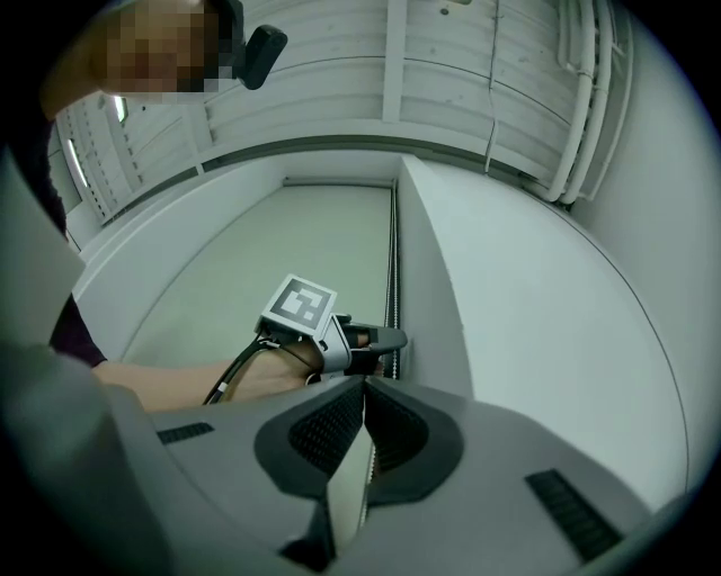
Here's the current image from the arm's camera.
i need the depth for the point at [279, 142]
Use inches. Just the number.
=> 39.1
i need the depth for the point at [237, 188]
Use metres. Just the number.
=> 0.655
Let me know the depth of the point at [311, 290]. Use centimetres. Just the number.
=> 20.3
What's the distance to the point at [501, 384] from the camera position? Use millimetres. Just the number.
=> 82
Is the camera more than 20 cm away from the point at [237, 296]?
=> yes
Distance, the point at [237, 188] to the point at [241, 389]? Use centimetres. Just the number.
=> 93.1
